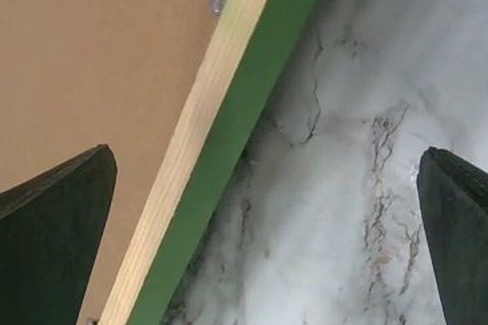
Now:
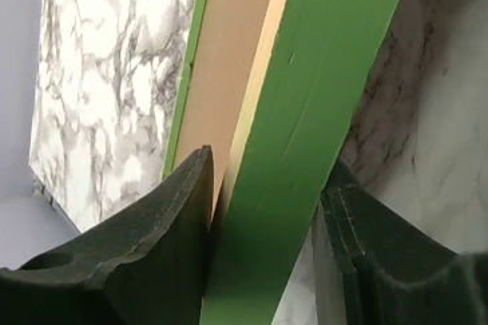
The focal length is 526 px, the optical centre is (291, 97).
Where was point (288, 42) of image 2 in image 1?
moved
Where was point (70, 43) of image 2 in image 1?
out of view
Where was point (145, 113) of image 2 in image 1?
out of view
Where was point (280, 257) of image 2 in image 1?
moved
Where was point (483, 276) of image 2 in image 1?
on the gripper
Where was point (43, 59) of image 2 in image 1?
out of view
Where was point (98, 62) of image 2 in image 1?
out of view
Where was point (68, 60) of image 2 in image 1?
out of view
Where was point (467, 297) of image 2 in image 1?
on the gripper
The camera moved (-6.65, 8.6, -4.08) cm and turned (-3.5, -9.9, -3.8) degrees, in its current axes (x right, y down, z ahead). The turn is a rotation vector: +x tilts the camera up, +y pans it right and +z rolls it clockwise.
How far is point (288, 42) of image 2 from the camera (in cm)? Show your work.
Match in image 1: it moved, so can't triangulate
Depth ≈ 9.3 cm
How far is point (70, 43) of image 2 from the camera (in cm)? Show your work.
Match in image 1: out of view, so can't triangulate
Depth ≈ 66.6 cm
